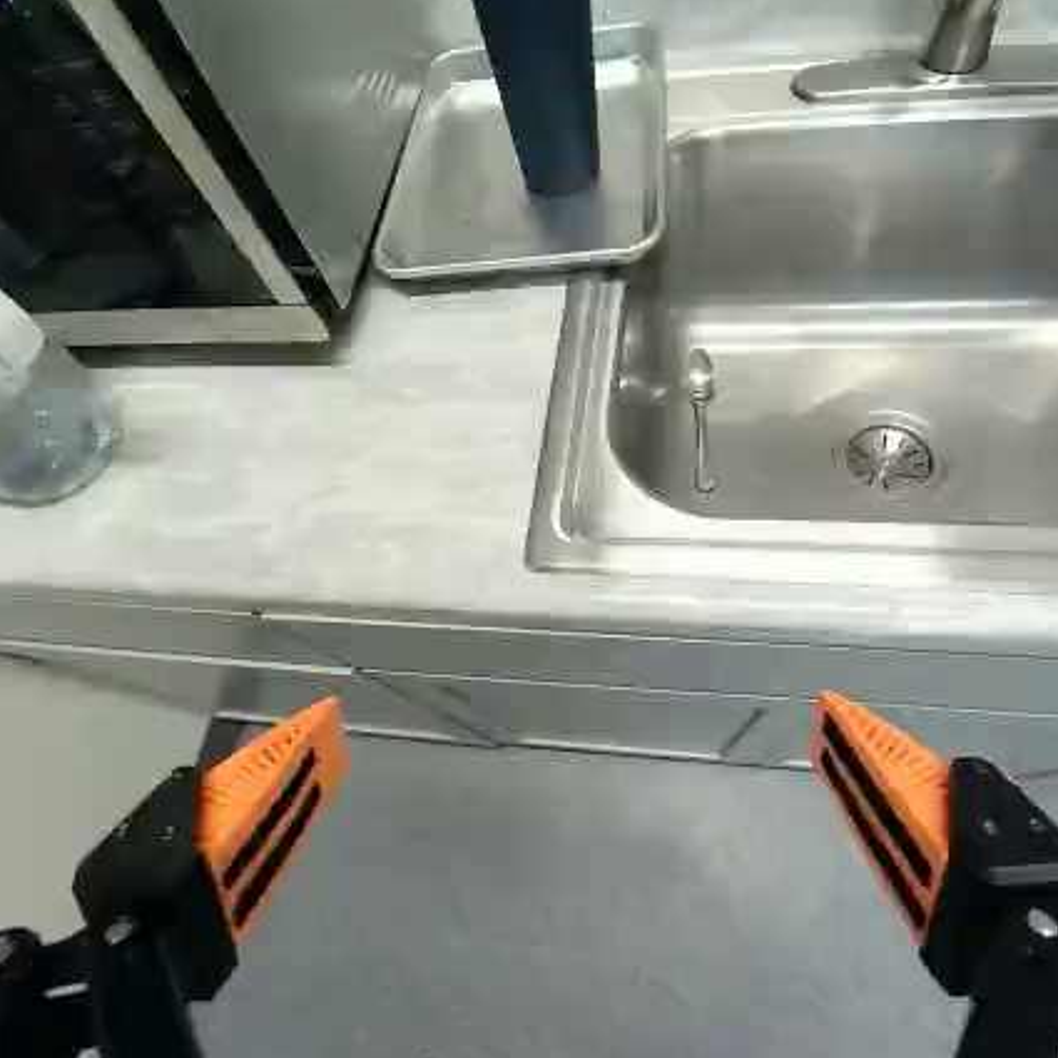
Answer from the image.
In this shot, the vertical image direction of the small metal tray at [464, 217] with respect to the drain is up.
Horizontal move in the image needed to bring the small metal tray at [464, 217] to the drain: right.
